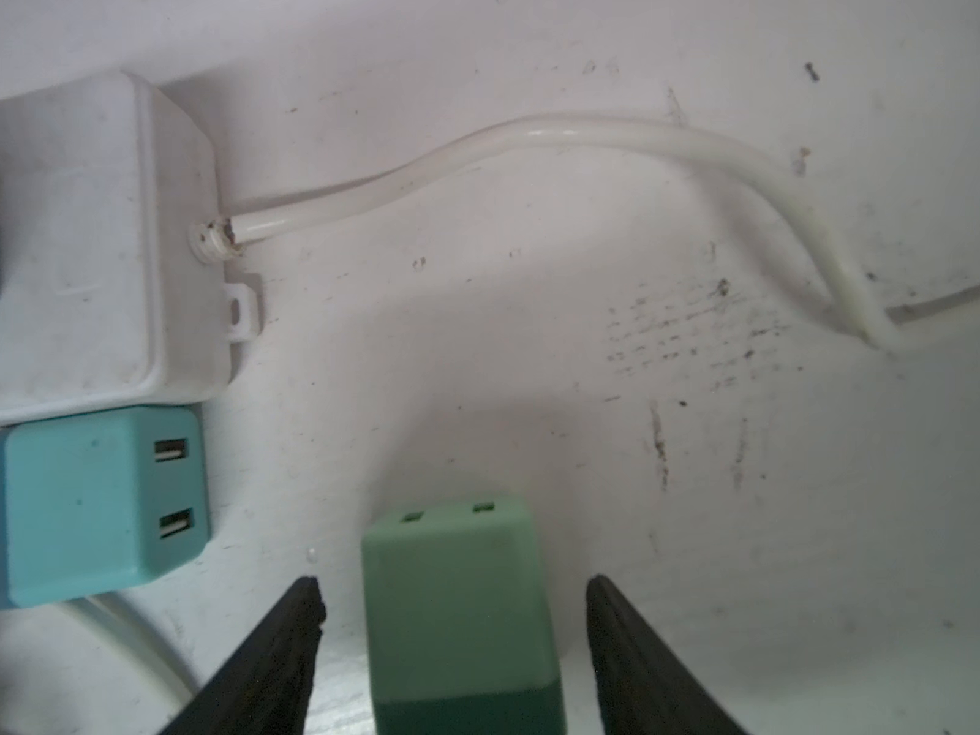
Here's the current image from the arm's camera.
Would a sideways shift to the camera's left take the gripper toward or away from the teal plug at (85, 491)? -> toward
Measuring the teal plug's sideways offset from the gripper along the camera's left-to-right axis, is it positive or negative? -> negative
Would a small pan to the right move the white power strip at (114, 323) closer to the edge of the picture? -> yes
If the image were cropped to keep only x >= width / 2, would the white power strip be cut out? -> yes
